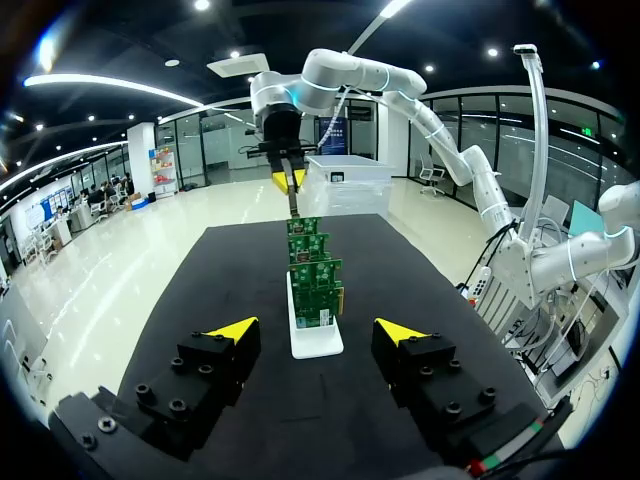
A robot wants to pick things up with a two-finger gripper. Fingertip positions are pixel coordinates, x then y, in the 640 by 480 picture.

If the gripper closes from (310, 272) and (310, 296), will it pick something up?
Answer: Yes

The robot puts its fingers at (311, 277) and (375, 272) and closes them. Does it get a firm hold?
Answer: No

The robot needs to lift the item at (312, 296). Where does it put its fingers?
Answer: [[281, 284], [350, 280]]

